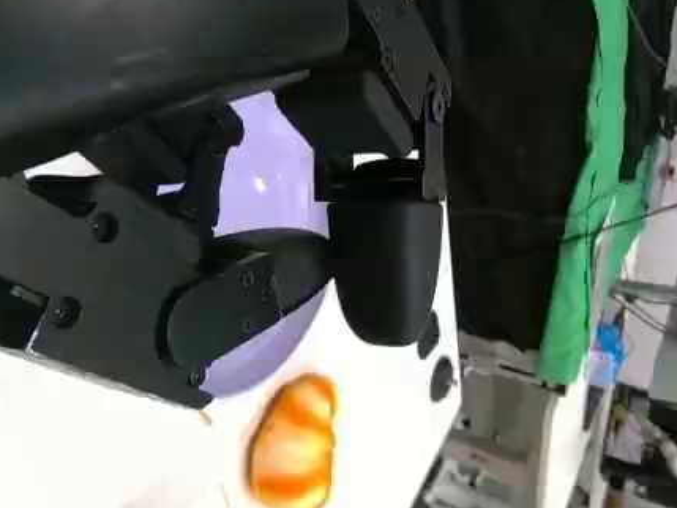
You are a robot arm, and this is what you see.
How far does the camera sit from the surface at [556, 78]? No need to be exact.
I'd say 0.88 metres.
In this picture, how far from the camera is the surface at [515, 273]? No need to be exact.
Close to 1.06 metres.
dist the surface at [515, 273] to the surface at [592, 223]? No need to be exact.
I'd say 0.15 metres.
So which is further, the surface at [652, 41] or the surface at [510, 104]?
The surface at [652, 41] is the farther one.
